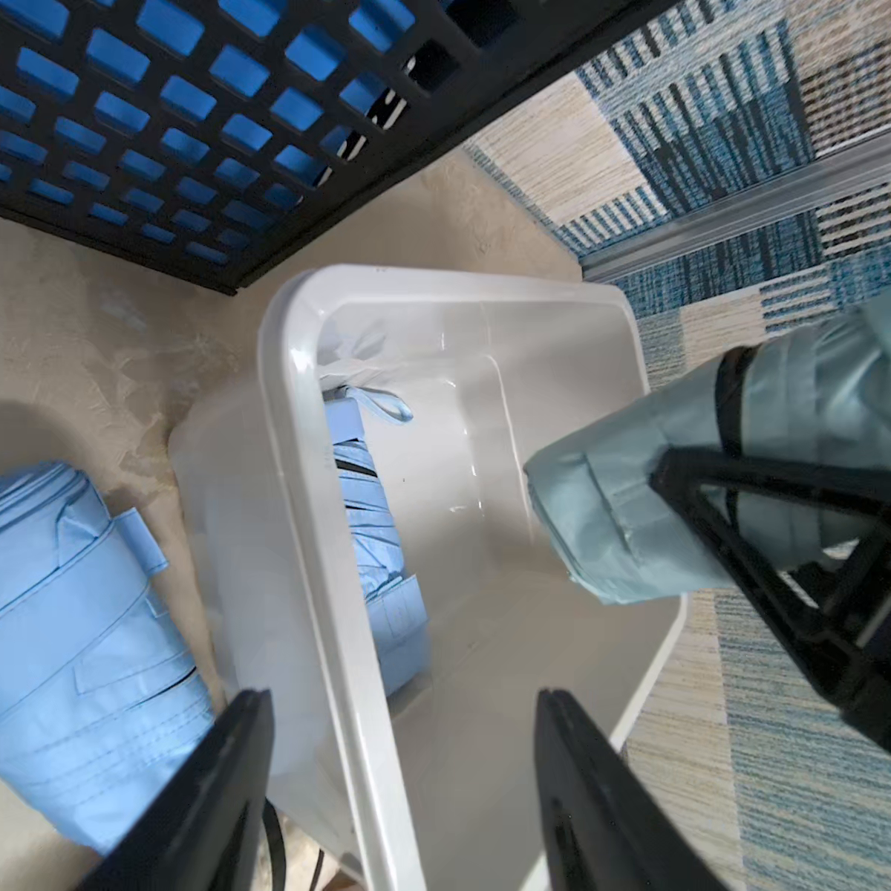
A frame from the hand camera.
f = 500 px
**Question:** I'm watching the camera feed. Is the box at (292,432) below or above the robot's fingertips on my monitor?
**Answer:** above

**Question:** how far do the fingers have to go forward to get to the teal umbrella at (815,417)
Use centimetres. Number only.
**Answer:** 8.0

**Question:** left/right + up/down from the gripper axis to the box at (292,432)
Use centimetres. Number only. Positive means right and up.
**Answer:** [-3.1, 2.9]

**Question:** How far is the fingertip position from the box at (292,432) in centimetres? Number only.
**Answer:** 6.9

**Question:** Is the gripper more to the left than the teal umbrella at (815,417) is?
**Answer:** yep

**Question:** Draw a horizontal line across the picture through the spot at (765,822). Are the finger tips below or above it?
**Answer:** above

